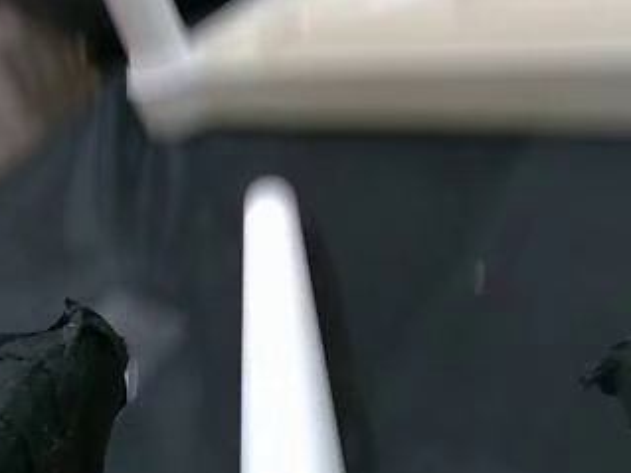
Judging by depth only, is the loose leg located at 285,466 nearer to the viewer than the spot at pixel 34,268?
yes
